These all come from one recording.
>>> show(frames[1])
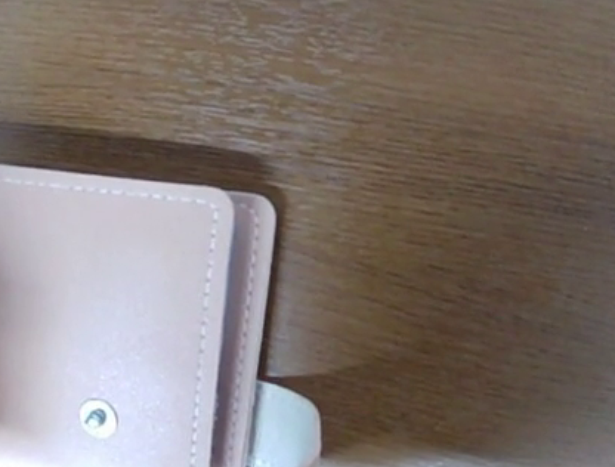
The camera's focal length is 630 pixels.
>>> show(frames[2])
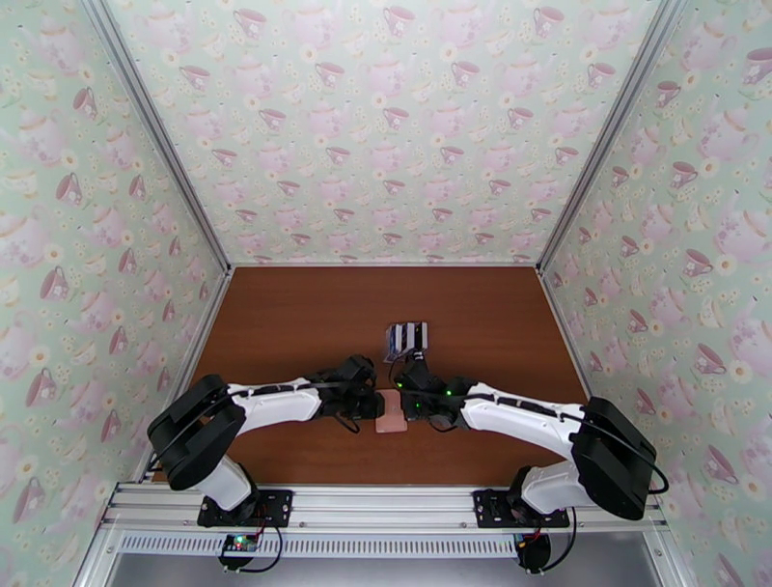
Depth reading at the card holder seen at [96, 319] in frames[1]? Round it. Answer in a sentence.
It's about 0.13 metres away.
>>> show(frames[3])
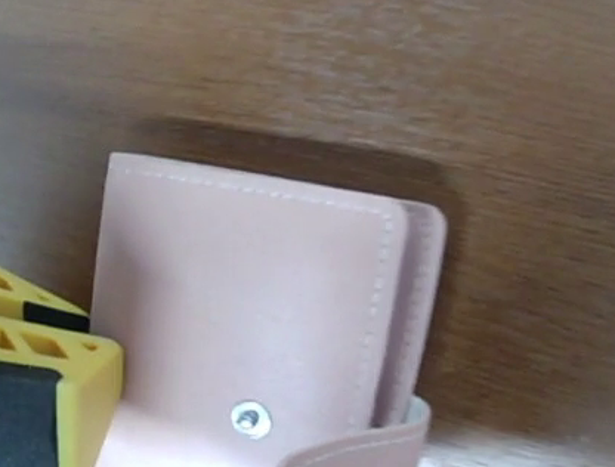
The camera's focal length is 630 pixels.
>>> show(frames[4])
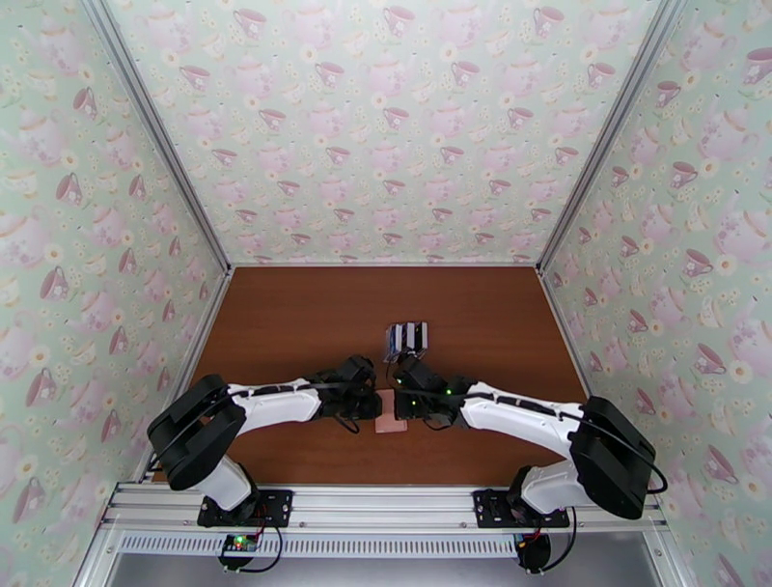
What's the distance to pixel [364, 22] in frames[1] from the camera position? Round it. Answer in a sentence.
Its depth is about 0.13 metres.
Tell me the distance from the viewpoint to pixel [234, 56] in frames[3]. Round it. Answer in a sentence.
The camera is 0.15 metres from pixel [234, 56] in frames[3].
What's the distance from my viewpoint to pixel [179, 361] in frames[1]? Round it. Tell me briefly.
0.13 metres from the camera.
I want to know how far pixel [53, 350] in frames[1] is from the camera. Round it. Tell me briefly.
Estimated at 0.13 metres.
